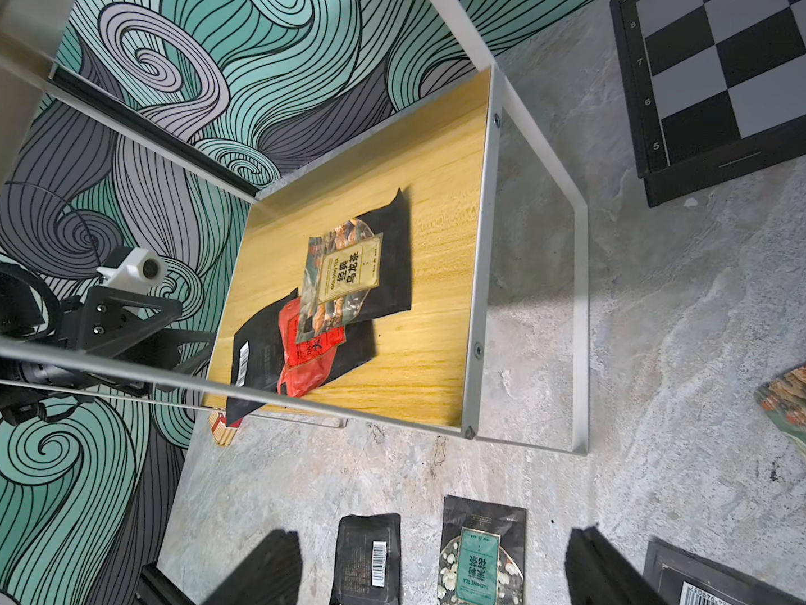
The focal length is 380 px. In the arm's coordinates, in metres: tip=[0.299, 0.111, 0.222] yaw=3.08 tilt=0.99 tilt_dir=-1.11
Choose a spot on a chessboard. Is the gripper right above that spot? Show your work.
Chessboard: pixel (754, 80)
Spot straight below the gripper: (623, 505)
Gap right in the image ≈ 0.123 m
Gap up in the image ≈ 0.241 m
Image right, in the arm's axes = (cos(yaw), sin(yaw)) = (cos(3.08), sin(3.08)) = (-0.998, 0.062)
Image up, in the arm's axes = (-sin(yaw), cos(yaw)) = (-0.062, -0.998)
Move = gap right × image right + gap up × image up = 0.123 × (-0.998, 0.062) + 0.241 × (-0.062, -0.998) = (-0.138, -0.233) m
Goal = tip + move = (0.299, 0.111) + (-0.138, -0.233) = (0.161, -0.122) m
Distance to move = √((-0.138)² + (-0.233)²) = 0.271 m
Lined up (within 0.02 m)? 0.271 ≥ 0.02, so no
